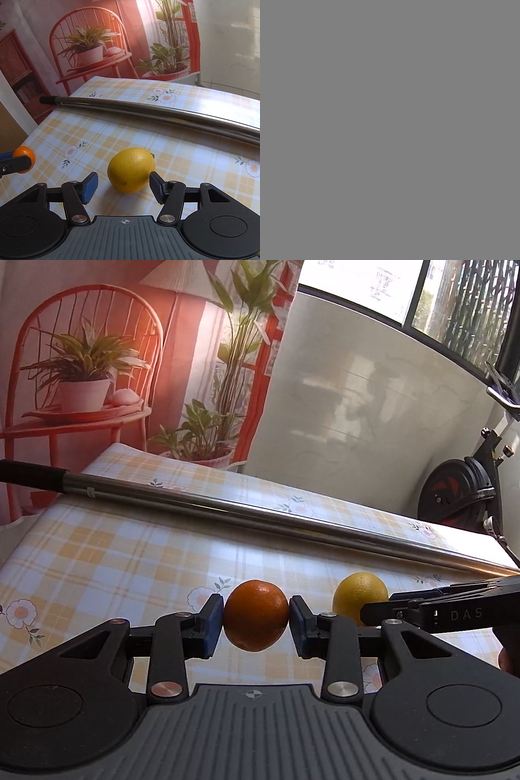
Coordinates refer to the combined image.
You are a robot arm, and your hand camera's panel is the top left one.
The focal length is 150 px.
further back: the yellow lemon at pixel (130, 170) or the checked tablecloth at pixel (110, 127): The checked tablecloth.
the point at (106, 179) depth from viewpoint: 215 mm.
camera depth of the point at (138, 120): 290 mm.
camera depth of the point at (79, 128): 320 mm.
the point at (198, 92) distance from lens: 316 mm.
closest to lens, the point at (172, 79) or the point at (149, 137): The point at (149, 137).
